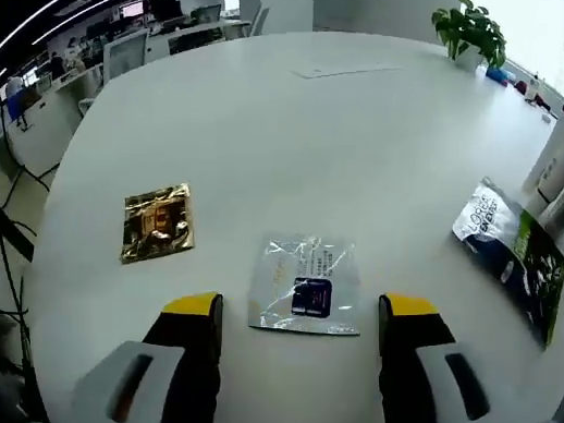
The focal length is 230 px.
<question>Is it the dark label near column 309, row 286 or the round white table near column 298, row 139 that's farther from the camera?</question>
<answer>That's the round white table.</answer>
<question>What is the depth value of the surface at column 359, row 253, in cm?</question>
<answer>Looks like 14.5 centimetres.</answer>
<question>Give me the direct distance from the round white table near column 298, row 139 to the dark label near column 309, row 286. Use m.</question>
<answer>Estimated: 0.151 metres.</answer>
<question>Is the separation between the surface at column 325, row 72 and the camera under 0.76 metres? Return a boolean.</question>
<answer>true</answer>
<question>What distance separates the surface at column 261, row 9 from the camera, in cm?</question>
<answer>I'd estimate 116.5 centimetres.</answer>
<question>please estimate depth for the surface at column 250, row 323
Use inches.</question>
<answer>About 4.7 inches from the camera.</answer>
